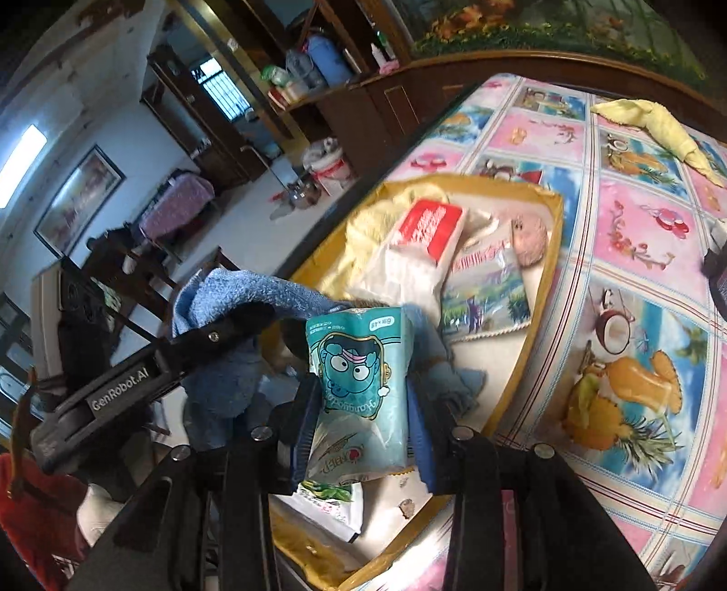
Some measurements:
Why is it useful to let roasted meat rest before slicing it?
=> Resting helps the meat keep more of its juices when it is cut.
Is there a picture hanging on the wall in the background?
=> Yes, a framed picture hangs on the wall at the left.
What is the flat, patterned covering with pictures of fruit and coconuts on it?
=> A tablecloth
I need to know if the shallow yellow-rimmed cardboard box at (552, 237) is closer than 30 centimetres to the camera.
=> Yep.
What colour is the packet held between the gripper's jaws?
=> Light teal
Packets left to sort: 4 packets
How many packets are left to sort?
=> 4 packets
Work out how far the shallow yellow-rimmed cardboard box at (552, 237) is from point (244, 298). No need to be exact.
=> 20 centimetres.
